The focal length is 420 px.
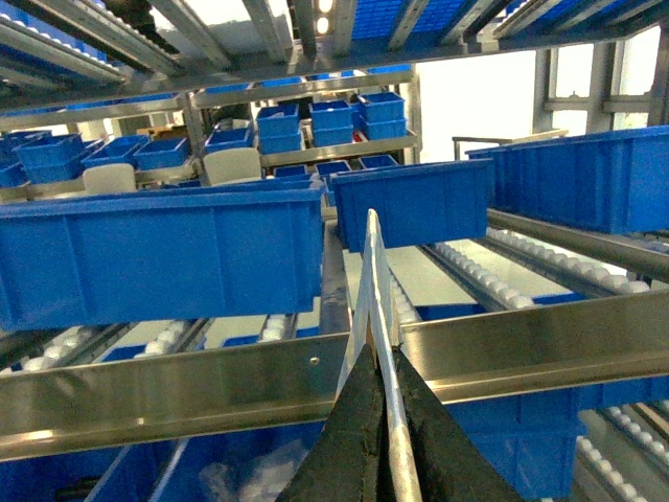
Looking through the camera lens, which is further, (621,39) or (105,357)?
(621,39)

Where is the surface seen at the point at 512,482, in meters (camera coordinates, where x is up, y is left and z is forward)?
(-0.463, -0.352, 0.870)

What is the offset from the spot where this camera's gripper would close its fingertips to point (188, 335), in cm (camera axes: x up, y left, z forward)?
(-8.5, 23.2, 50.5)

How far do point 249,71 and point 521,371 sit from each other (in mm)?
1013

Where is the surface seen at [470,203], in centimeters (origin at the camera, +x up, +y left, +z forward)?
(11.8, -26.4, 86.9)

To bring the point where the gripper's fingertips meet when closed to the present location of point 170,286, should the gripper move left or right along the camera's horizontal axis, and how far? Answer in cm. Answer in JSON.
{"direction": "left", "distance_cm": 24.8}

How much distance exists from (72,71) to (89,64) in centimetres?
12.0

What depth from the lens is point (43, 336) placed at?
63.1 centimetres

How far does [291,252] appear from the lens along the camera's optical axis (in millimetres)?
578

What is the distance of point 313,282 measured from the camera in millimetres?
600

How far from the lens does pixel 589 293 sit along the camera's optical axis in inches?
26.11

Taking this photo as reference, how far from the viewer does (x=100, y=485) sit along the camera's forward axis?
2.679 feet

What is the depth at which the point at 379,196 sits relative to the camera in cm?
86.3

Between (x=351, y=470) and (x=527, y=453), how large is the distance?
0.868 metres

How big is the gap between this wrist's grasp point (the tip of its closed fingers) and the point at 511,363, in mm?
412

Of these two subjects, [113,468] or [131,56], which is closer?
[113,468]

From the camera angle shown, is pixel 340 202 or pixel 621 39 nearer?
pixel 340 202

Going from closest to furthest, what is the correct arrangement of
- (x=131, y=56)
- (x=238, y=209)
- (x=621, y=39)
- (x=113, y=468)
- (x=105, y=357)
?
1. (x=238, y=209)
2. (x=105, y=357)
3. (x=113, y=468)
4. (x=131, y=56)
5. (x=621, y=39)

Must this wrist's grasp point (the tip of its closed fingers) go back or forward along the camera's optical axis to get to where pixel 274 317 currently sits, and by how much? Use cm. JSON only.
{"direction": "forward", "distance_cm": 51.0}

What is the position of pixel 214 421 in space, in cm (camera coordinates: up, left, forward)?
(-18.1, 14.3, 46.8)

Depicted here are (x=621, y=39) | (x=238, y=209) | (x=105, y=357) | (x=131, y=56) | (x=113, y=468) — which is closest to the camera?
(x=238, y=209)

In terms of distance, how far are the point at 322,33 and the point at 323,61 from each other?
0.352 feet

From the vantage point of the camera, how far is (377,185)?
0.858 meters

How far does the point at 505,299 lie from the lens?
2.010 ft

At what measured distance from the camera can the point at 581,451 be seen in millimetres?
1019

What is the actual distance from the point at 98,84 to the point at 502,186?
1132mm

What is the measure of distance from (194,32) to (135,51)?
0.192 metres
